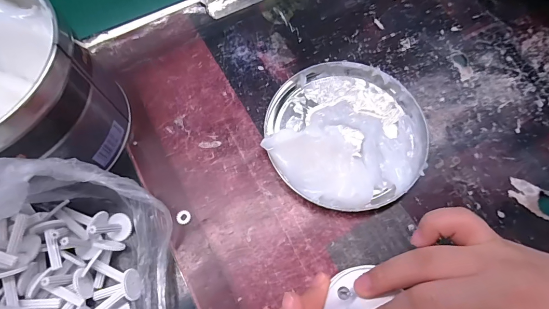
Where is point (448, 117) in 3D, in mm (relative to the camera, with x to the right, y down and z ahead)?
(150, -32, 281)

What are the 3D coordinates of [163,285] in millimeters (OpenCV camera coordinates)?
(-75, 89, 221)

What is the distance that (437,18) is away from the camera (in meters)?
0.320

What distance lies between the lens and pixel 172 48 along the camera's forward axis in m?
0.307

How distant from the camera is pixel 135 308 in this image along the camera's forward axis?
0.747ft

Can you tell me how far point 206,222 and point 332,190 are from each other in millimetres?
99

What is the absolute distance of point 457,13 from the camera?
0.322 meters

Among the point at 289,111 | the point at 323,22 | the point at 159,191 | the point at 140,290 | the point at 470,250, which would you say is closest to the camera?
the point at 470,250

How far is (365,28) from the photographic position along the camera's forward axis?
0.315 m

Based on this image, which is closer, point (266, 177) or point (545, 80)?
point (266, 177)

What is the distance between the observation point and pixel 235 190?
0.258 m

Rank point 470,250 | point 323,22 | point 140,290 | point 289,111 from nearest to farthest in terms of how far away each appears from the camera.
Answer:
point 470,250 → point 140,290 → point 289,111 → point 323,22

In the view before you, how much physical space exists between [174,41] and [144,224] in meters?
0.176

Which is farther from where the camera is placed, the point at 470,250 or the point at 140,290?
the point at 140,290

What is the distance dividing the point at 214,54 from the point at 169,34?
50 millimetres

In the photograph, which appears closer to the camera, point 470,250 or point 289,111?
point 470,250

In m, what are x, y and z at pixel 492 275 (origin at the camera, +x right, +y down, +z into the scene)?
(0.102, 0.057, 0.153)

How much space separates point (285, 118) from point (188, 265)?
0.458ft

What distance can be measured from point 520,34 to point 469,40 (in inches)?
2.02

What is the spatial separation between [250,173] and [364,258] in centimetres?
10.8

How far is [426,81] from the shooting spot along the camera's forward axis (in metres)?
0.294

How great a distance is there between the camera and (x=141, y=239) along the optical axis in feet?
0.755

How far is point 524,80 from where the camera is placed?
0.292 meters
